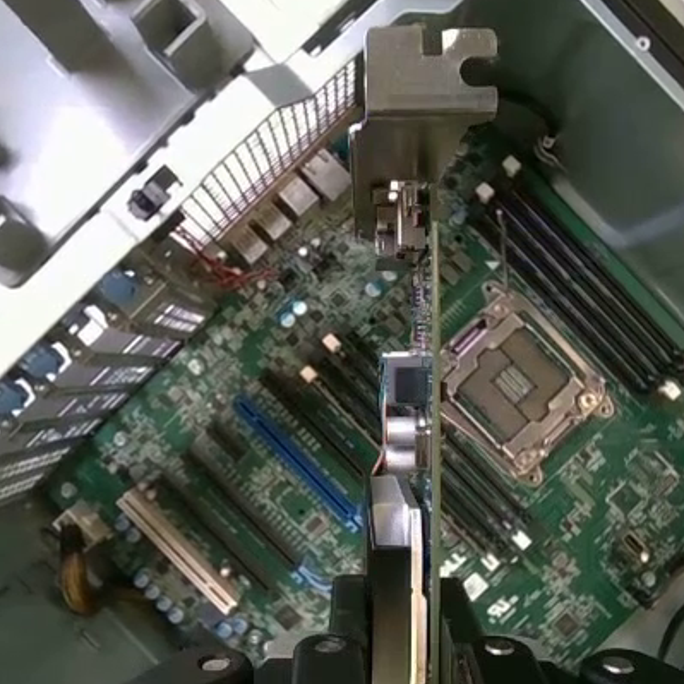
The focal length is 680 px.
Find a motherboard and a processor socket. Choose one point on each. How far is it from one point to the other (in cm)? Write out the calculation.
Motherboard: pixel (599, 455), depth: about 37.8 cm
Processor socket: pixel (523, 390), depth: about 37.6 cm
Offset in the image plane: about 5.6 cm
Depth offset = 37.8 - 37.6 = 0.2 cm
Straight-line distance = sqrt(offset in the image plane^2 + depth offset^2) = sqrt(5.6^2 + 0.2^2) = 5.6 cm
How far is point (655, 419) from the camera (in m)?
0.38
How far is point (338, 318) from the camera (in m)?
0.37
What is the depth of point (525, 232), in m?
0.37
